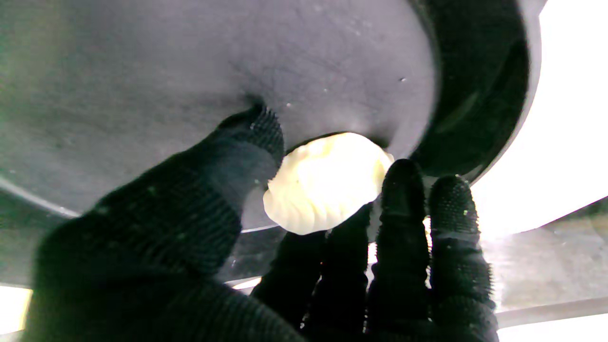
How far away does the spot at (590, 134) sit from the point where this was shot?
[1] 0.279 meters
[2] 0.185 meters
2
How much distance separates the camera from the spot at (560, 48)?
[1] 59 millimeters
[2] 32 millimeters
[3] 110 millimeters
3
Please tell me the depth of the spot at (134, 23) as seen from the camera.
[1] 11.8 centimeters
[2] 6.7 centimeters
2
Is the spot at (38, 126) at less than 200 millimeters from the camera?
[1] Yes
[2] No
1
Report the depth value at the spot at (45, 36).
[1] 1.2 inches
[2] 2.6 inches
2
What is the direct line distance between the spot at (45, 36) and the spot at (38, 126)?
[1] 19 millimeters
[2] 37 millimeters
2
